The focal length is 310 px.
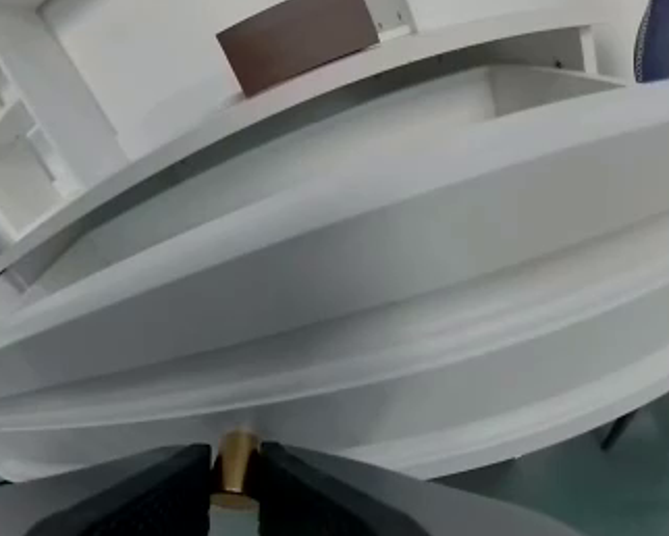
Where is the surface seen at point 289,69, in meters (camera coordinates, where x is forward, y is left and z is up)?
(0.387, 0.046, 0.267)

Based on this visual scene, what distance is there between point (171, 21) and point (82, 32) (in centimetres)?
23.4

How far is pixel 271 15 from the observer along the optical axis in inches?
13.47

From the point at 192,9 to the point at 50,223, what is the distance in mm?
656

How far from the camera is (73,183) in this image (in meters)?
0.676

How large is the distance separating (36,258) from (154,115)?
55.7 centimetres

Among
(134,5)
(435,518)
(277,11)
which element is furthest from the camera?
(134,5)

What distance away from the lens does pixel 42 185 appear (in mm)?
604

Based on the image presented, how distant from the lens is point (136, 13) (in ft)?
1.690

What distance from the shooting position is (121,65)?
0.567 m

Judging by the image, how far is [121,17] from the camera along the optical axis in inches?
20.05

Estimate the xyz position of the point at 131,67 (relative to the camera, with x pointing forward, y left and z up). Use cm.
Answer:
(57.7, 44.6, 50.0)

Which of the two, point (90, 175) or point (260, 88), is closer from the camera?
point (260, 88)

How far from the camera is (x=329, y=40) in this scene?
0.373 metres

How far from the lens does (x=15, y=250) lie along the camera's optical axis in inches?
7.67

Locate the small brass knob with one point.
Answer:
[235, 458]

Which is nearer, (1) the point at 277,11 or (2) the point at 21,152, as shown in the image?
(1) the point at 277,11
